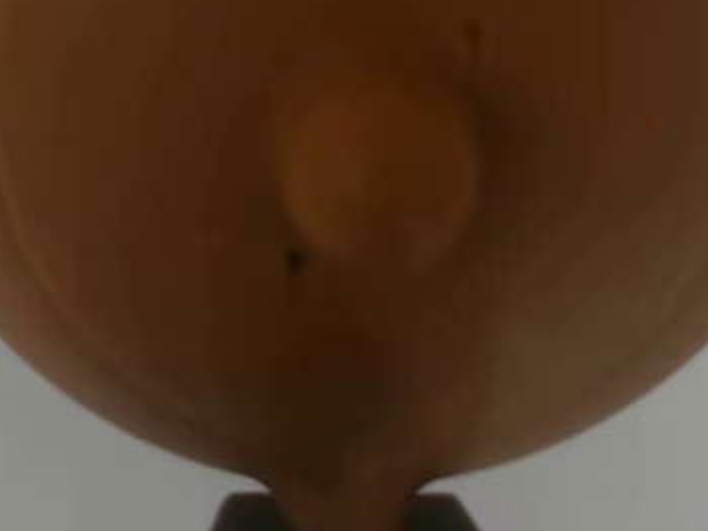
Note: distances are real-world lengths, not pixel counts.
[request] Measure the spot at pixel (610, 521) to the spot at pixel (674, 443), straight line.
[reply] 2.7 cm
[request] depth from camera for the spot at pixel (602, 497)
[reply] 33.7 cm
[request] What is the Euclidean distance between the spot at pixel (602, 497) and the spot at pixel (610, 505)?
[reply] 0.3 cm
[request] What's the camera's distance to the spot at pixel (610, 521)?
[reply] 33.9 cm
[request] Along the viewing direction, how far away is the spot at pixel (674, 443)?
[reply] 33.6 cm
